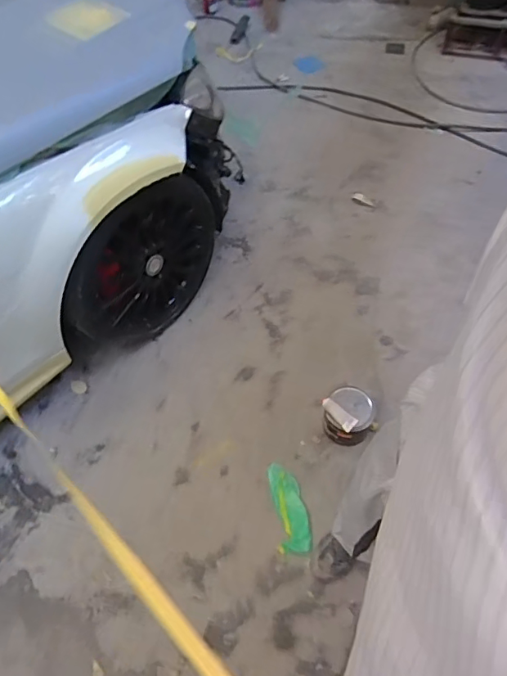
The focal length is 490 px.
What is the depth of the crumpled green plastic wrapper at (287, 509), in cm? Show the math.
Edges: (280, 465), (297, 555)
True size: about 27.5 cm
Size in the image = sqrt((297 - 280)^2 + (555 - 465)^2) = 92 px
Distance from the camera = focal length * true size / size in the image = 490 * 27.5 / 92 = 146.5 cm
